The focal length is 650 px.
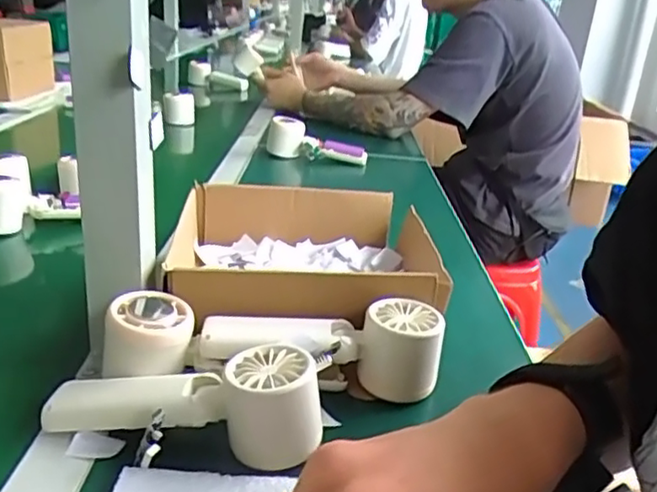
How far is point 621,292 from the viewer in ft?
1.016

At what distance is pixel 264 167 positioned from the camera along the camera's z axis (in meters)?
1.017

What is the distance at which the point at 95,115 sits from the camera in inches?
17.49

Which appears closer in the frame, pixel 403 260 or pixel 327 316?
pixel 327 316

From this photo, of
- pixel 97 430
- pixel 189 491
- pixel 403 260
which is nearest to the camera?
pixel 189 491

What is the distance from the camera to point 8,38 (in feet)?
4.220

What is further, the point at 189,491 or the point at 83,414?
the point at 83,414

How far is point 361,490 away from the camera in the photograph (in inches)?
8.45

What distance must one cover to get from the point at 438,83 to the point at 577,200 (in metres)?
0.767

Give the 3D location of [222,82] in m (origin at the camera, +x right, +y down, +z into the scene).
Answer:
(-0.305, -0.470, 1.862)

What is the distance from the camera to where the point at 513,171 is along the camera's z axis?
4.437 feet

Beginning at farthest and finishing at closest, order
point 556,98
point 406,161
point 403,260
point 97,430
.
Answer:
point 556,98
point 406,161
point 403,260
point 97,430

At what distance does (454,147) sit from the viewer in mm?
1588

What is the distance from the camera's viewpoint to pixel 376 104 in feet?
4.164

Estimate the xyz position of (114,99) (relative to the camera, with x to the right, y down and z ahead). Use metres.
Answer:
(-0.139, -0.095, 0.420)

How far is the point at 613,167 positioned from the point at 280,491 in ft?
5.341

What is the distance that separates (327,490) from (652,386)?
16.3cm

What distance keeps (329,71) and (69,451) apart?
152.5 centimetres

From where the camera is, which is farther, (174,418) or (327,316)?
(327,316)

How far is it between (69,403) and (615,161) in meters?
1.674

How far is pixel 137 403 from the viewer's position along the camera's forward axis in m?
0.382

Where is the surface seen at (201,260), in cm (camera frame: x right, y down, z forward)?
(-11.9, 1.4, 60.7)

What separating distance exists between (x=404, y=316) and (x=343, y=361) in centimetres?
5.3
